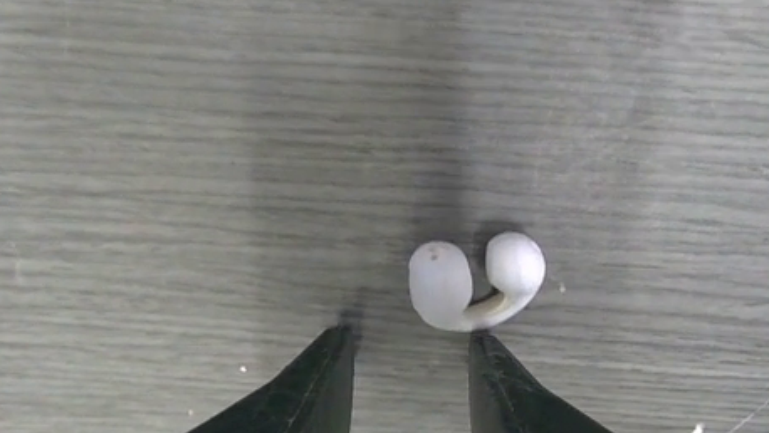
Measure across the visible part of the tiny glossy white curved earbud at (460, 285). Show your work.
True size ≈ 2.9 cm
Endpoints: (410, 292), (545, 274)
Size in pixels = sqrt((545 - 410)^2 + (292 - 274)^2) = 136 px
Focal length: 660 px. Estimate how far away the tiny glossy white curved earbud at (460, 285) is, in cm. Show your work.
Depth = focal length * true size / size in pixels = 660 * 2.9 / 136 = 14.1 cm
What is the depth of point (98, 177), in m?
0.136
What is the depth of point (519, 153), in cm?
13.4
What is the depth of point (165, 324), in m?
0.150
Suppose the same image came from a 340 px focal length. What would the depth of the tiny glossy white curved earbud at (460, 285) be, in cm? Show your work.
Depth = focal length * true size / size in pixels = 340 * 2.9 / 136 = 7.2 cm
